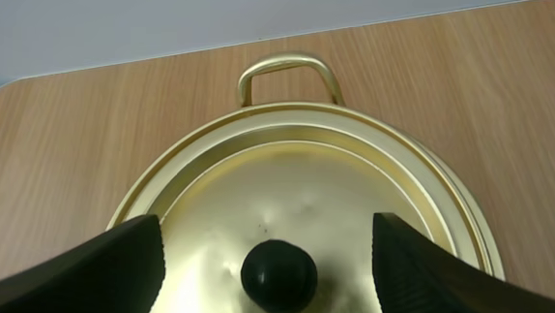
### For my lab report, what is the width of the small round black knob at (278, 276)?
about 3.0 centimeters

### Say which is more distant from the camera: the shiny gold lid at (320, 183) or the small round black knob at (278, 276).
the shiny gold lid

